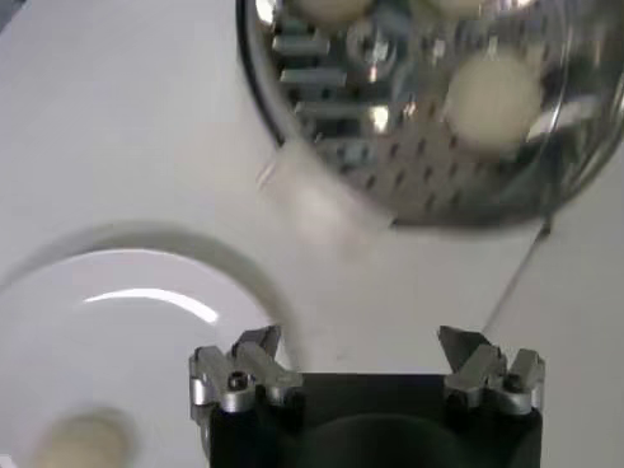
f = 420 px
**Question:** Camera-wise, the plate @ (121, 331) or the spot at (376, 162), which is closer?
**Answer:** Going with the spot at (376, 162).

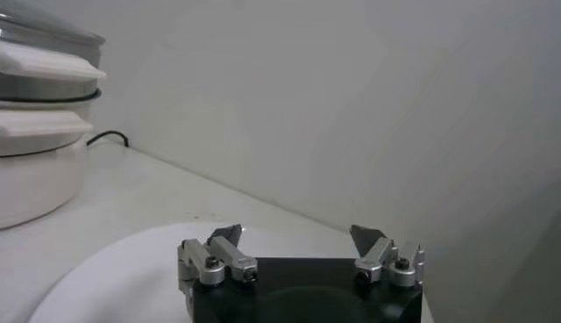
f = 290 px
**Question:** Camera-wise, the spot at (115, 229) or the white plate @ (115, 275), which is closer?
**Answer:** Going with the white plate @ (115, 275).

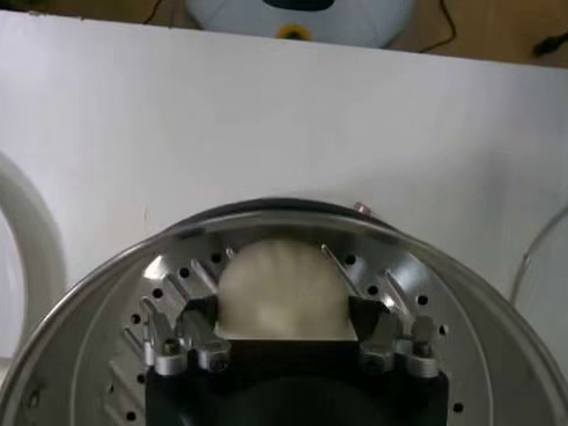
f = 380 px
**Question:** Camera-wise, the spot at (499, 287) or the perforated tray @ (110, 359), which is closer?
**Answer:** Going with the perforated tray @ (110, 359).

